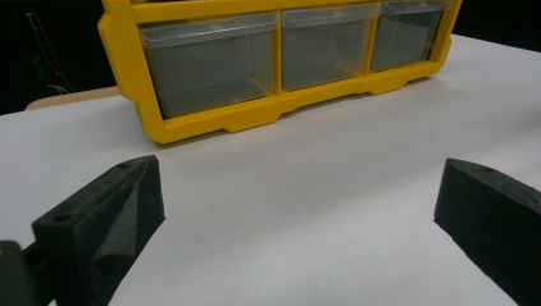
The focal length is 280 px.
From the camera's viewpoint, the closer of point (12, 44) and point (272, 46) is point (272, 46).
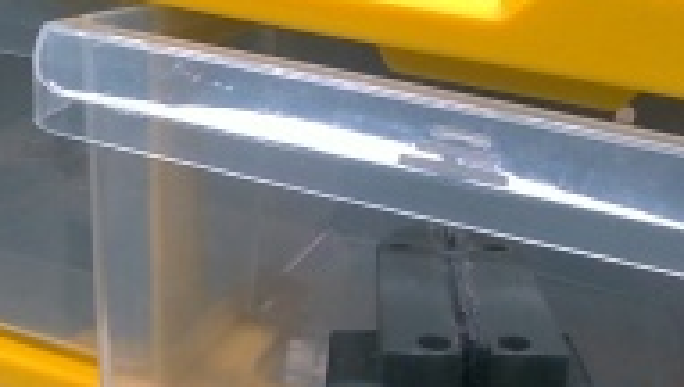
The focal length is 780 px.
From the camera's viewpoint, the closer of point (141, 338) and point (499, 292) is point (499, 292).
